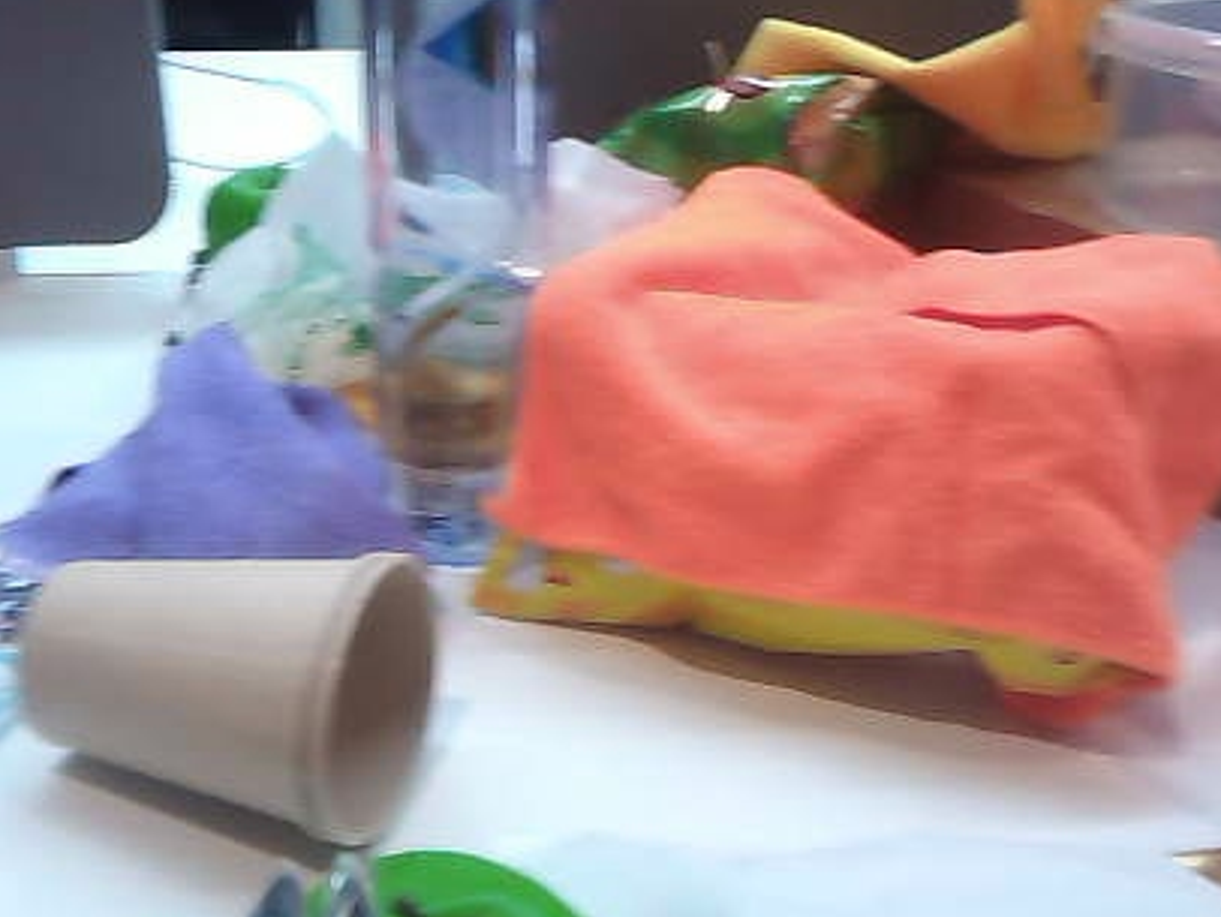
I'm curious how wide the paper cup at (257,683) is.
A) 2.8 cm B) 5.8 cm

B

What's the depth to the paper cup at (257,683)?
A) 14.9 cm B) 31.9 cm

B

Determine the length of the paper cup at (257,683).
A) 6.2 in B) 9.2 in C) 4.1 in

C

